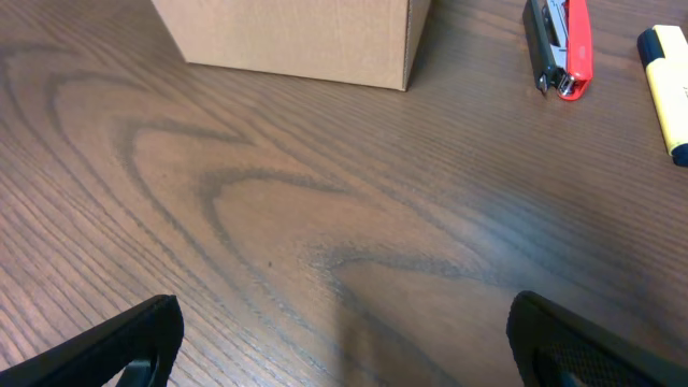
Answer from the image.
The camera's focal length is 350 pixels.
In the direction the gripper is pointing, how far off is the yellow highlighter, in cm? The axial distance from the jaws to the yellow highlighter is 19.0 cm.
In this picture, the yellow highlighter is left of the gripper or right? In the photo, the yellow highlighter is found to the right of the gripper.
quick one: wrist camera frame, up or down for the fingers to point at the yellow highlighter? Going by the hand-eye camera, the hand must shift toward the yellow highlighter up.
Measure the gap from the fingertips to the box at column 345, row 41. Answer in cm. From the fingertips, the distance to the box comes to 19.3 cm.
